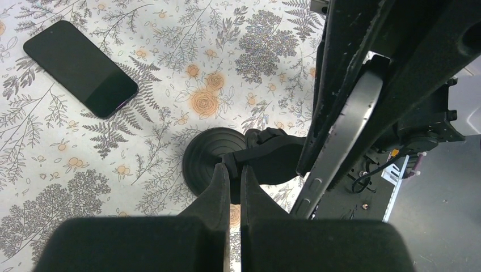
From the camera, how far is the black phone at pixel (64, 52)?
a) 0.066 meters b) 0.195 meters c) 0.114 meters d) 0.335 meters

d) 0.335 meters

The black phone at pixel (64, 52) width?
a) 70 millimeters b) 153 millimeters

a) 70 millimeters

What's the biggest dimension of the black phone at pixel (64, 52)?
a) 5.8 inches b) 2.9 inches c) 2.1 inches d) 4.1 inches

a) 5.8 inches

